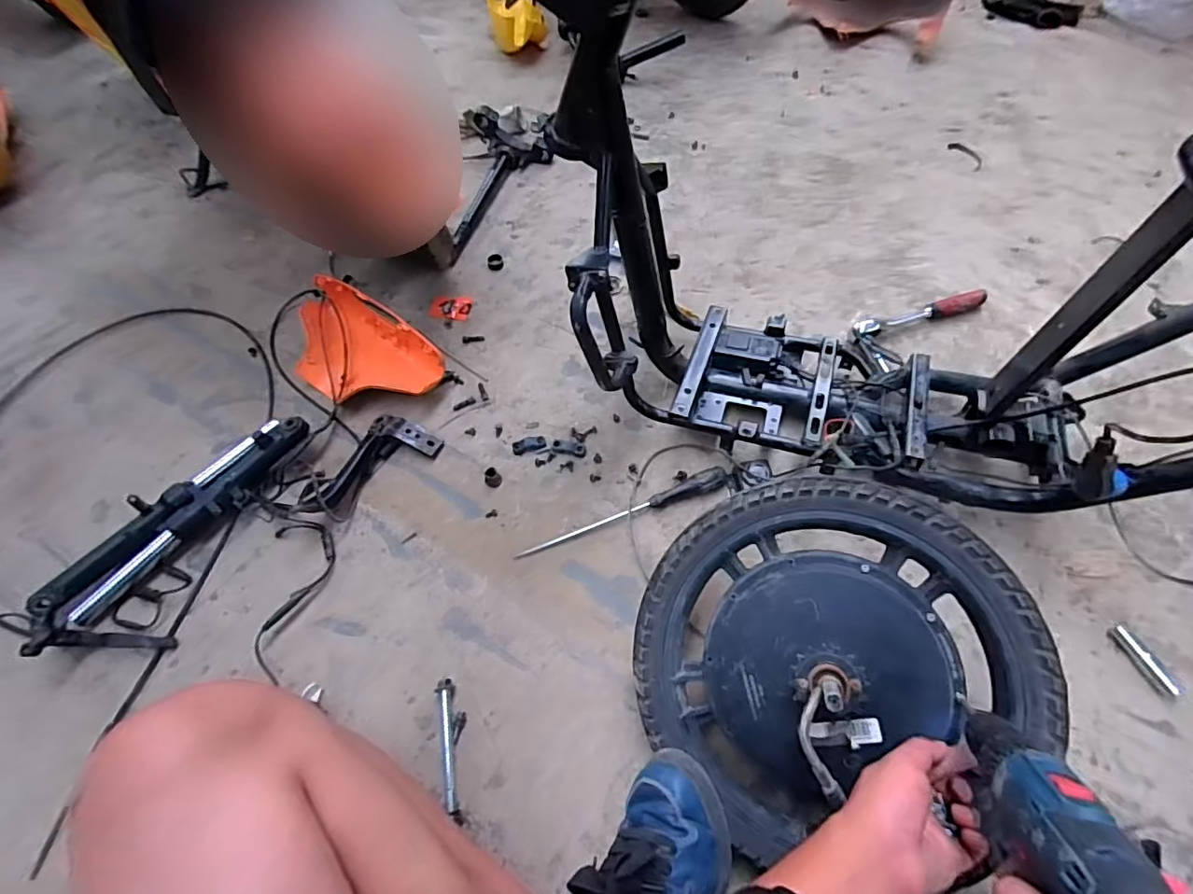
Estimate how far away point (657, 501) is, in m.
0.751
